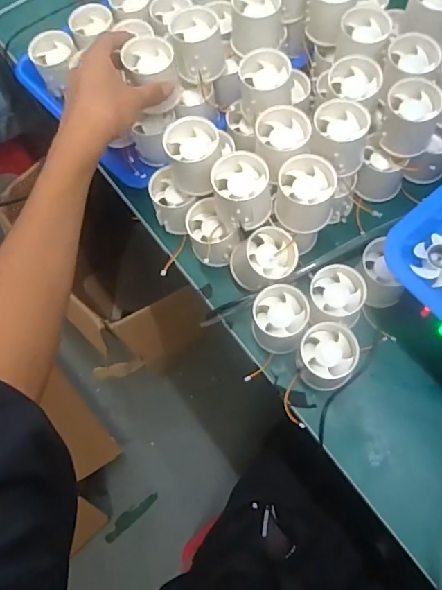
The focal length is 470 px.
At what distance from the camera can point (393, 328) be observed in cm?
49.7

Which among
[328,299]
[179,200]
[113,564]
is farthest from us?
[113,564]

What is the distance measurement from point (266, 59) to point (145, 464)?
37.43 inches

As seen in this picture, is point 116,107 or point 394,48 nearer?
point 116,107

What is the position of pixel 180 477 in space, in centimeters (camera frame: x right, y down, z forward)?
(-9.3, 43.2, 112.4)

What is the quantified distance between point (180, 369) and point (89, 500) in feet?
1.16

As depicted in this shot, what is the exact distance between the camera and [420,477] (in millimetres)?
412

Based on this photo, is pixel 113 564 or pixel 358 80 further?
pixel 113 564

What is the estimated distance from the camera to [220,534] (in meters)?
0.57

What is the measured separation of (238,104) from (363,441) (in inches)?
14.41

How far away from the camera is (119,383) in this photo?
1.18m

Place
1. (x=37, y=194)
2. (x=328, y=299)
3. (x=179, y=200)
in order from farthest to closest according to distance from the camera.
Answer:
(x=179, y=200), (x=328, y=299), (x=37, y=194)

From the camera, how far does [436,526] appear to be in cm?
39.6

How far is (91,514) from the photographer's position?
1.09 m

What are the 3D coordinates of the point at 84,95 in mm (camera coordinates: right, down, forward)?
(-112, -166, 407)

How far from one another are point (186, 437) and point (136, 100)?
0.88 m

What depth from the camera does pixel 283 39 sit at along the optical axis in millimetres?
546

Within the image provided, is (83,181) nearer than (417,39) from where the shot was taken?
Yes

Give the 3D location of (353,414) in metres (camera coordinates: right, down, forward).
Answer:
(0.126, 0.113, 0.437)

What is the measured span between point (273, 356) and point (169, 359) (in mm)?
734

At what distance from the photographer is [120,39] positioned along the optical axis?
472mm

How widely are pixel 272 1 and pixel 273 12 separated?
1.6cm

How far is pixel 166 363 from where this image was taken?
1.17 metres
